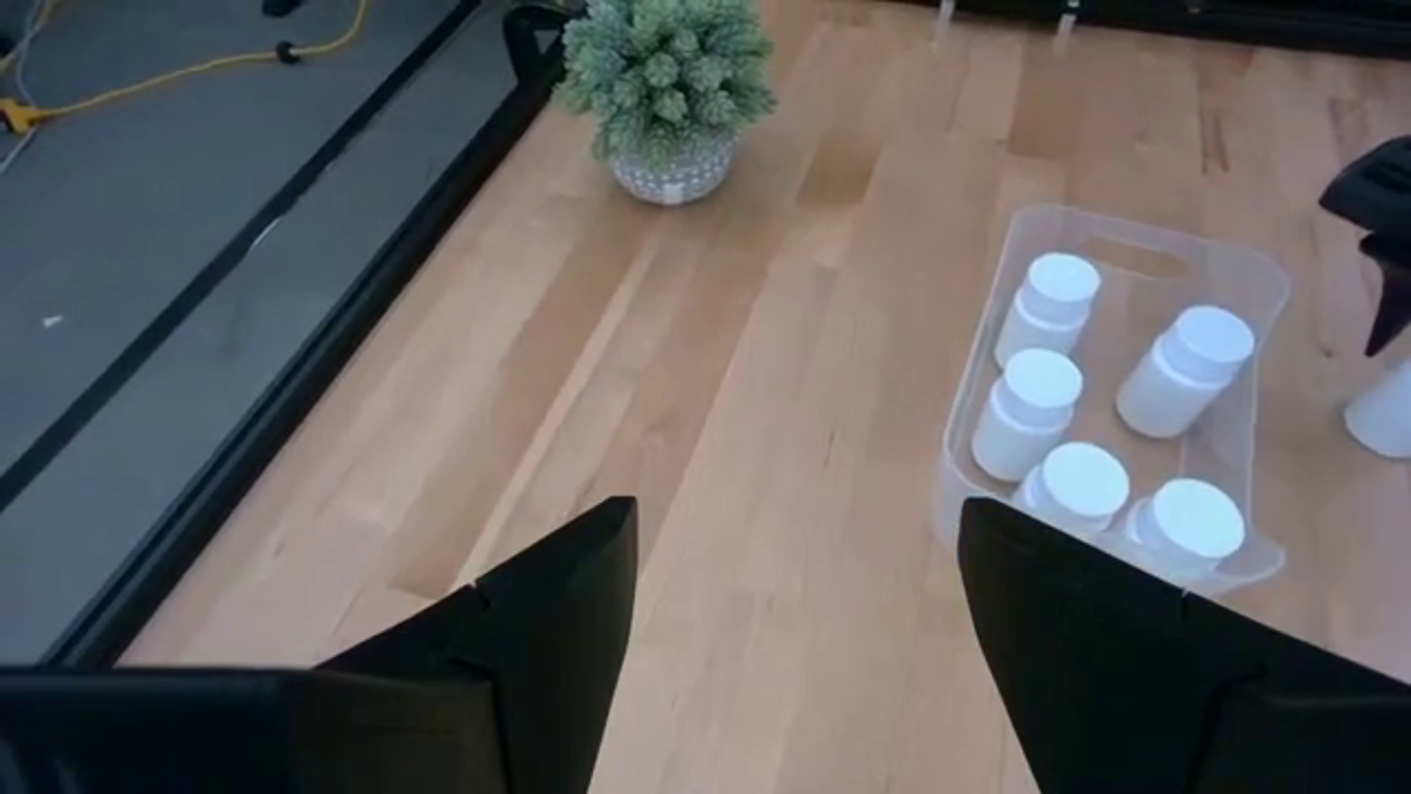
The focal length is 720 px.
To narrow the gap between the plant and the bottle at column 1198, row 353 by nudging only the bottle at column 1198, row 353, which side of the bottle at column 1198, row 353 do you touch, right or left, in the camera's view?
Right
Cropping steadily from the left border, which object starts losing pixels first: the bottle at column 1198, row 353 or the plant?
The plant
